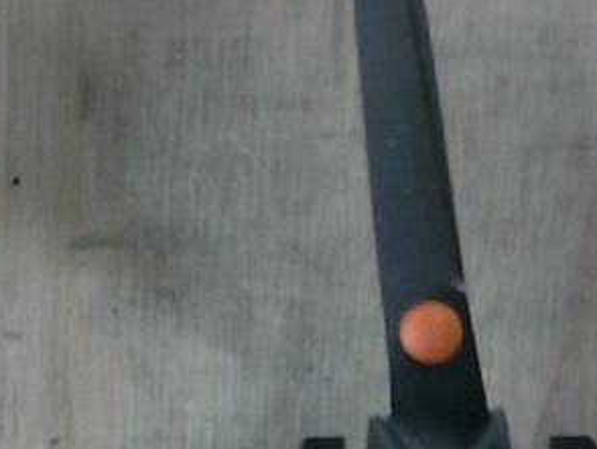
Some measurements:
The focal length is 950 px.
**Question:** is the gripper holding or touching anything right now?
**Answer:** A dark bar runs down to the grey part at the bottom edge, but I can't tell if it's actually gripped.

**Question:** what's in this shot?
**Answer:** A long dark flat bar with a round orange spot near its lower end, over a greyish wood-grain surface.

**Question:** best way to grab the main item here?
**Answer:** Across its narrow width, gently

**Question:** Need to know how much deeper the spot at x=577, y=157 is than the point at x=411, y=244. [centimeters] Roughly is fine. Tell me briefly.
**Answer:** Something like 5 cm.

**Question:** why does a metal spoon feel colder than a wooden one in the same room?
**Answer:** Metal conducts heat away from your hand faster than wood does.

